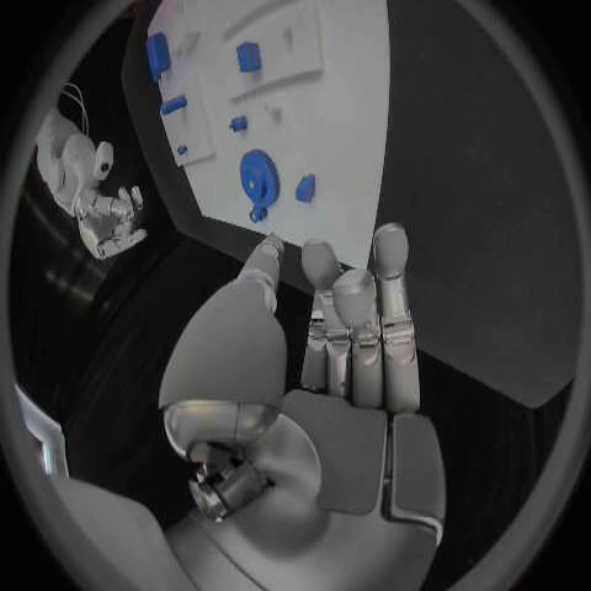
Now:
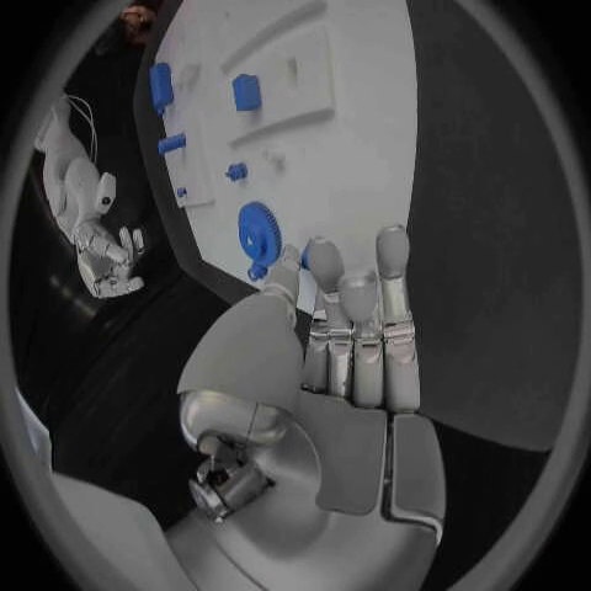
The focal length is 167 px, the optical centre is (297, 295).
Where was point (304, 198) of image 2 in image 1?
[299, 143]
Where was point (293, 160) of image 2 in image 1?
[290, 112]
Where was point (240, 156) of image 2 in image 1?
[242, 110]
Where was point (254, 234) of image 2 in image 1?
[255, 178]
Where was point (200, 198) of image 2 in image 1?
[201, 152]
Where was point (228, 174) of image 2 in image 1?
[230, 126]
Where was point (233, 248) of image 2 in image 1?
[235, 195]
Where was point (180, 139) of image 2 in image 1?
[180, 101]
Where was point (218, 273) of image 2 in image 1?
[218, 225]
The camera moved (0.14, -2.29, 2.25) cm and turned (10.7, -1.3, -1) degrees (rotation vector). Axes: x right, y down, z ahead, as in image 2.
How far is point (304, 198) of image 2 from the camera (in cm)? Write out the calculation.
Match in image 1: (299, 143)
Lens distortion: too large to triangulate
Depth by eye ≈ 11.4 cm
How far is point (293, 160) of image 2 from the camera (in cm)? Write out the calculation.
Match in image 1: (290, 112)
Lens distortion: too large to triangulate
Depth by eye ≈ 10.2 cm
